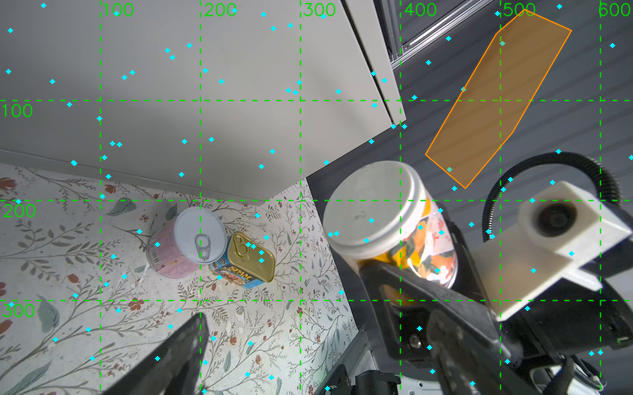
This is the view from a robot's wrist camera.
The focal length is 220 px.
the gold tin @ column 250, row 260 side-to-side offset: 10.6 centimeters to the left
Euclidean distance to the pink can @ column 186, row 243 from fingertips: 23.8 centimeters
